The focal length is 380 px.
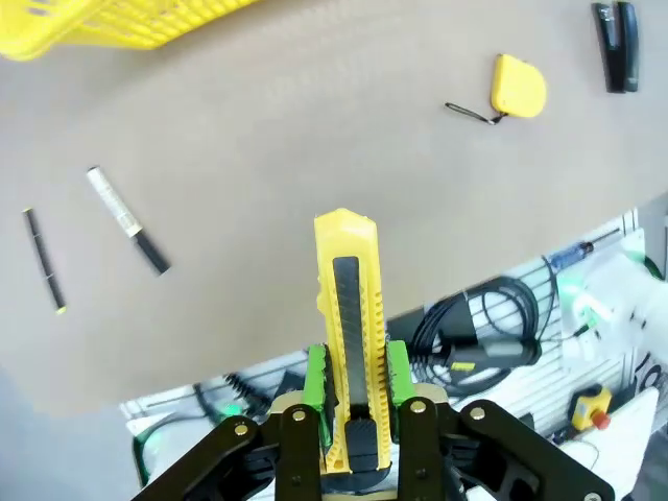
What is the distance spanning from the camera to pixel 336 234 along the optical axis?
12.5 centimetres

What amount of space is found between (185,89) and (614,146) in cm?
49.8

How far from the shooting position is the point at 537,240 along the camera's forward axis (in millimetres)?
393

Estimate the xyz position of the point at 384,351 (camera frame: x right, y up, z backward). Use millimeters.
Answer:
(20, -37, -138)

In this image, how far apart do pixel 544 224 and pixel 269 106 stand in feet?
1.070

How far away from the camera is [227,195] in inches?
14.11

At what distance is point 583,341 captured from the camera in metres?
0.581

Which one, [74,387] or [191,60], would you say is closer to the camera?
[191,60]

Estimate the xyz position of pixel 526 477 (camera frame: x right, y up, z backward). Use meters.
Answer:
(0.050, -0.058, -0.076)

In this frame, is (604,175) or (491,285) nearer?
(604,175)

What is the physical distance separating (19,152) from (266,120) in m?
0.305

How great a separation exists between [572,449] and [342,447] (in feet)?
2.520

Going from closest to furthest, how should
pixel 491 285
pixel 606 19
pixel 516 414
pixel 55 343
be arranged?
pixel 606 19 < pixel 55 343 < pixel 491 285 < pixel 516 414

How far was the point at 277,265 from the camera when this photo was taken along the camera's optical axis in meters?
0.383

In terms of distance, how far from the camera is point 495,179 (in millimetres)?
370

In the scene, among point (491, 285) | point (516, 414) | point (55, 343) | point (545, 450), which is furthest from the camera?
point (516, 414)

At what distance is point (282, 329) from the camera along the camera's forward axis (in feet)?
1.327

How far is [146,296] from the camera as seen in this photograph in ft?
1.260

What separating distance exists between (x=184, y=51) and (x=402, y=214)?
0.896 ft

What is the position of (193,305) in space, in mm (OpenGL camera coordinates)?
(-150, -56, -390)

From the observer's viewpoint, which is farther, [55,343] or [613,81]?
[55,343]

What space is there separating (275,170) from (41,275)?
0.320 m

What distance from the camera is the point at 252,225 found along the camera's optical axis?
1.211 ft
